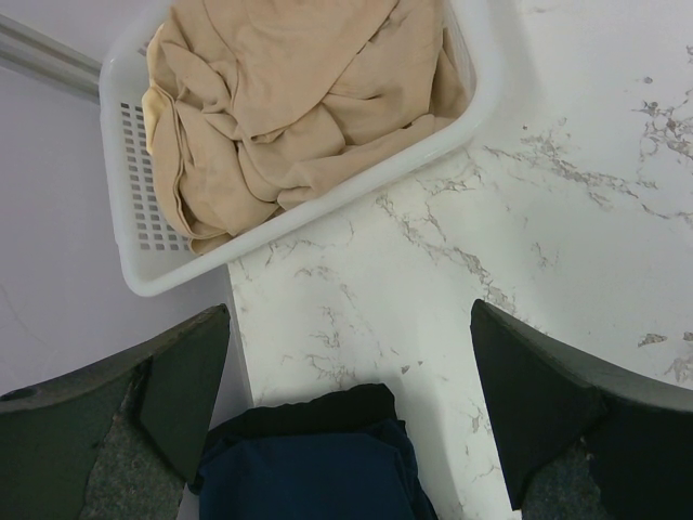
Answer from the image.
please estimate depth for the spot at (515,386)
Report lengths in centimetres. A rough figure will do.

11 cm

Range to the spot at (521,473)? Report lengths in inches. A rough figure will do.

4 in

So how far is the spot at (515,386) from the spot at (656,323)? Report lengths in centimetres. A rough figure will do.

22 cm

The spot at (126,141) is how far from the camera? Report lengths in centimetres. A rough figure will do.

42 cm

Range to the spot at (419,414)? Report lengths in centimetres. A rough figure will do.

34 cm

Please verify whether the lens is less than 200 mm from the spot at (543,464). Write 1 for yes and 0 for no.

1

